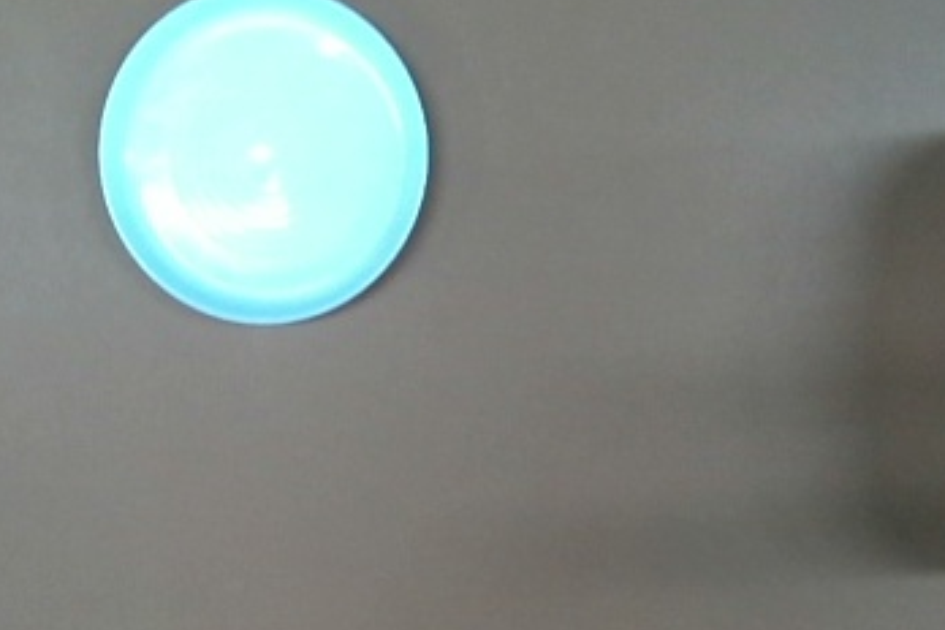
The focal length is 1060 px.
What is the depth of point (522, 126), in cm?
59.8
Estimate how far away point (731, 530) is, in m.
0.630
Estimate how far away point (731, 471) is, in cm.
62.4
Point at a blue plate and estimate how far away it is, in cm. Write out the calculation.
Position in the image: (262, 142)
Opposite edges: (99, 153), (427, 153)
Size in pixels = 427 - 99 = 328 px
True size: about 18.5 cm
Distance from the camera = focal length * true size / size in pixels = 1060 * 18.5 / 328 = 59.8 cm
